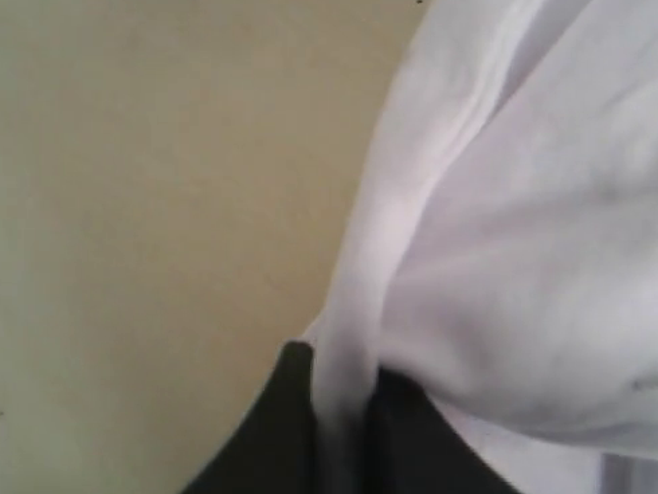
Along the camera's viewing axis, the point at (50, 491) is 11.2 inches out.
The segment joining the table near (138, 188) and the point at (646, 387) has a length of 7.9 inches.
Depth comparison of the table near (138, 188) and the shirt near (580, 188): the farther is the table.
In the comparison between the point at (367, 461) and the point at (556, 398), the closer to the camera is the point at (367, 461).
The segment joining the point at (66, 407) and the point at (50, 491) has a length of 1.4 inches.
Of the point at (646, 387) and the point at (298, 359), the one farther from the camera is the point at (646, 387).
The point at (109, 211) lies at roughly 11.1 inches from the camera.
